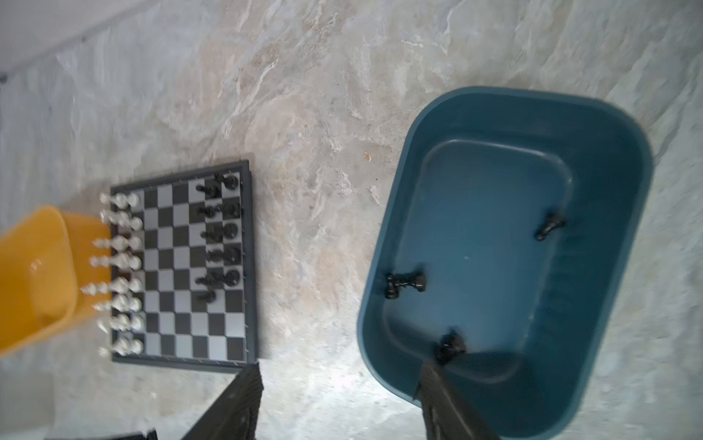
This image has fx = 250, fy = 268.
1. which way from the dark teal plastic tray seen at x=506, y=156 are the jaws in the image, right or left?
left
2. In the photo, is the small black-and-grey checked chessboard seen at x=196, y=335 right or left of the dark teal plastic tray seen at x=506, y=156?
left
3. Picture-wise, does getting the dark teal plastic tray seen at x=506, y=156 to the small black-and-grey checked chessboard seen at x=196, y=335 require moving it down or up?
down
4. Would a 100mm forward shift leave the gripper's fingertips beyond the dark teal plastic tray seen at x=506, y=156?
no
